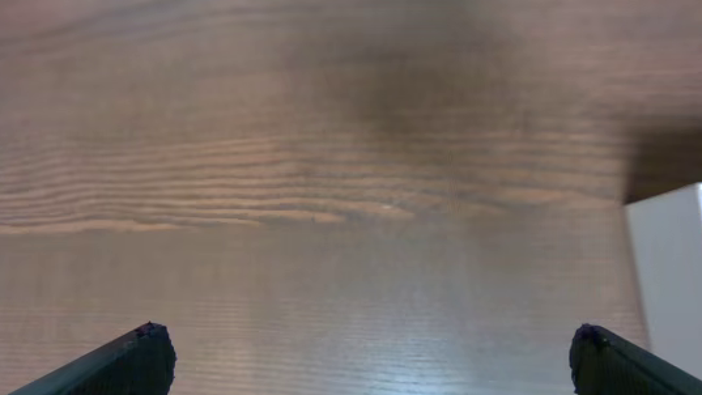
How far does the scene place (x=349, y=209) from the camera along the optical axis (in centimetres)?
36.9

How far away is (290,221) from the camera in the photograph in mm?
378

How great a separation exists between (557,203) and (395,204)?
13.1 cm

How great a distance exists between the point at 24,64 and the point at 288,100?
308mm

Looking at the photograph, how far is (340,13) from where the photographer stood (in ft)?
1.306

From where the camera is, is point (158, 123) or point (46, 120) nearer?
point (158, 123)

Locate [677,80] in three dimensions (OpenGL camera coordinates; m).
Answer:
(0.263, 0.094, -0.329)

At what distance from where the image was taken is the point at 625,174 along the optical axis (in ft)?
1.071

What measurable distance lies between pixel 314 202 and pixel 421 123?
0.116m

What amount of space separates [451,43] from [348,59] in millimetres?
93

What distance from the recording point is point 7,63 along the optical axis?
473mm

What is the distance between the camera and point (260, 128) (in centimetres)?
39.8

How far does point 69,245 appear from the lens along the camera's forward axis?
0.421 meters

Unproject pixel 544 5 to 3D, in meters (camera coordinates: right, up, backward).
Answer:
(0.167, 0.166, -0.359)

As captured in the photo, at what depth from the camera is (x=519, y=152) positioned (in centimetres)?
34.6

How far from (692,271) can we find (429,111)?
0.218 metres

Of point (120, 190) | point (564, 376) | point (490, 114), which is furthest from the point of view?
point (120, 190)

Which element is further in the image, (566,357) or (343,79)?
(343,79)

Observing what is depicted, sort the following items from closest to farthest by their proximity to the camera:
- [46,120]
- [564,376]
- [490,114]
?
[564,376], [490,114], [46,120]

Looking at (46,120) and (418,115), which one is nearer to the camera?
(418,115)

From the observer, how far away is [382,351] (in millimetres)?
345

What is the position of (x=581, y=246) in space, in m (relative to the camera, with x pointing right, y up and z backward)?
(0.181, -0.039, -0.326)

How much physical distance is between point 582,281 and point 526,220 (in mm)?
63
